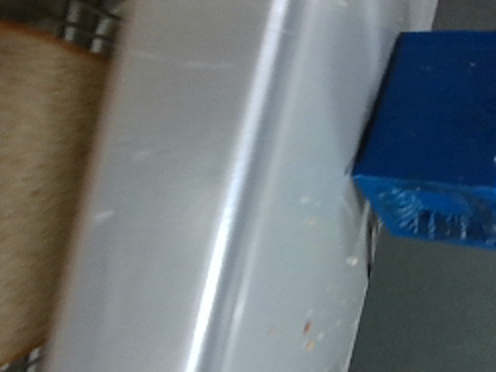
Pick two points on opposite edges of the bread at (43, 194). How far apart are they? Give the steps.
Actual size: about 10.4 cm
Edges: (43, 35), (43, 341)
Size in the image = 341 - 35 = 306 px
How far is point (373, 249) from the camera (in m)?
0.246
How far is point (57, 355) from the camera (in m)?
0.095
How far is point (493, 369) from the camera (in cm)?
39.8
